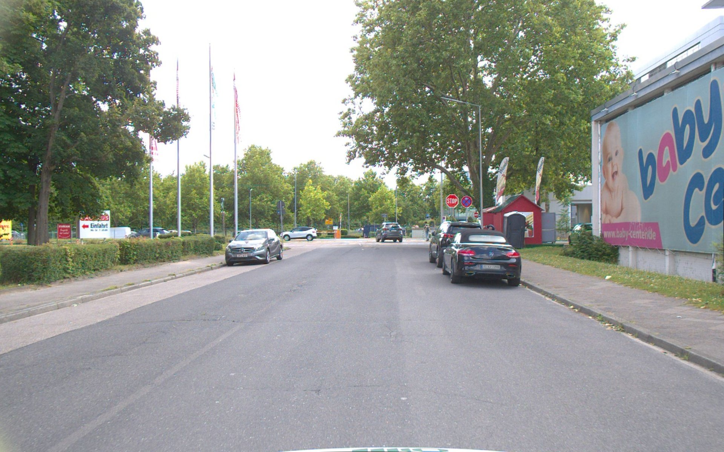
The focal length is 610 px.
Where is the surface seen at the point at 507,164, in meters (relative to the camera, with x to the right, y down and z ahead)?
(9.96, -3.91, 43.49)

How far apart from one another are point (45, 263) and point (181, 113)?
61.2 feet

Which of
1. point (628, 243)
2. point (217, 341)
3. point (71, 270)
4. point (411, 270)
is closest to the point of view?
point (217, 341)

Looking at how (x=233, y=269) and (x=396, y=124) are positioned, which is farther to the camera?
(x=396, y=124)

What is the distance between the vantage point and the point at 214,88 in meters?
37.3

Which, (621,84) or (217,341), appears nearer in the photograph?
(217,341)

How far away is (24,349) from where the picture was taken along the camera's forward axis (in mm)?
8223

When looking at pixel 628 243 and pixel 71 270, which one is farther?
pixel 628 243

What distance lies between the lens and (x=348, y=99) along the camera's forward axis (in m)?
49.0

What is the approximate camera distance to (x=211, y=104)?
37.1 metres

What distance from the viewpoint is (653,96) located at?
1033 inches

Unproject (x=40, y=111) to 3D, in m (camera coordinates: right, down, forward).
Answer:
(-18.13, -5.83, 33.69)

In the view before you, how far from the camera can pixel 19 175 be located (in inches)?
1371

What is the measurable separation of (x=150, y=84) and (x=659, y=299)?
30.9 m

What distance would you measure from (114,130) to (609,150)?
24.2m

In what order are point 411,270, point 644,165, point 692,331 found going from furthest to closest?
1. point 644,165
2. point 411,270
3. point 692,331

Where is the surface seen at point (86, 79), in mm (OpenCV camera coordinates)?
(-15960, -7748, 34515)

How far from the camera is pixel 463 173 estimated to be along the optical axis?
48.7 m

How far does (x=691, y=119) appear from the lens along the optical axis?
22.3 m

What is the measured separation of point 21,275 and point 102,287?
198cm

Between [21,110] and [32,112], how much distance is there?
2.29 m

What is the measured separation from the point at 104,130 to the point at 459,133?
24.0m

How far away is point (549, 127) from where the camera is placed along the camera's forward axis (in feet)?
121
